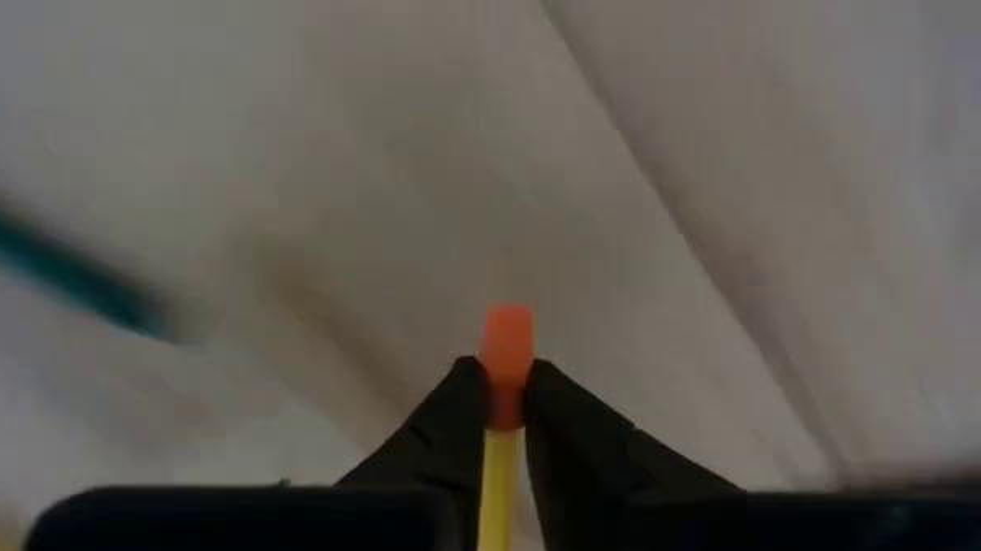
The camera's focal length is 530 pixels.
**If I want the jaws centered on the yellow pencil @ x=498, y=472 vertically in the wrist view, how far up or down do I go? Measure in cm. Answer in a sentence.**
Moving 1.0 cm down aligns it.

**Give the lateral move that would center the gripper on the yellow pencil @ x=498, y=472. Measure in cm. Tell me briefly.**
Probably 0.3 cm to the left.

